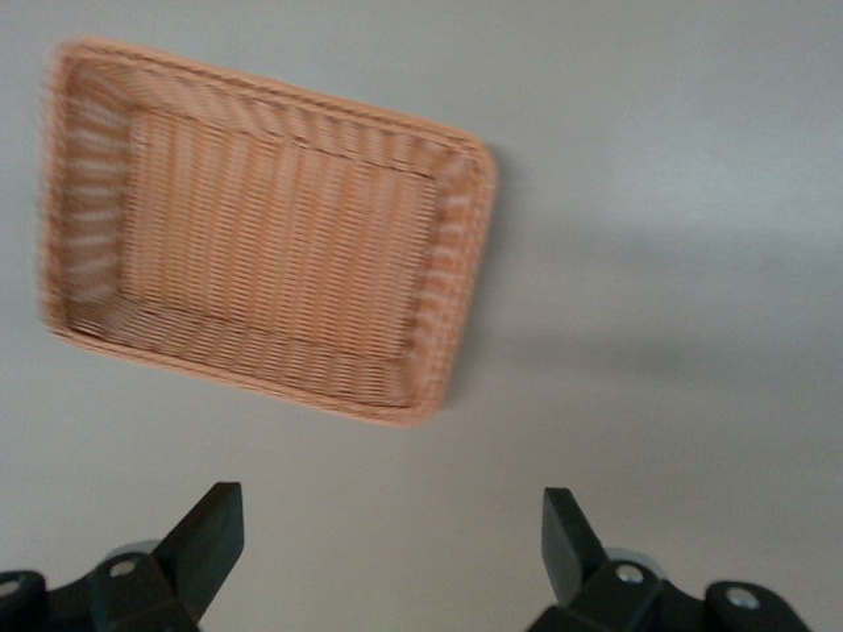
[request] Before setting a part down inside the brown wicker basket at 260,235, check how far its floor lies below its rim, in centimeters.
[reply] 5.8
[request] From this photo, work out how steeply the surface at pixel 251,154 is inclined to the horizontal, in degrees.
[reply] 2
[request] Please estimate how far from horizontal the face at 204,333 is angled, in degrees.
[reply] 63
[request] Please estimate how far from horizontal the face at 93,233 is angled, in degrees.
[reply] 66
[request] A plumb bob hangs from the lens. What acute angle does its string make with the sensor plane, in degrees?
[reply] 76
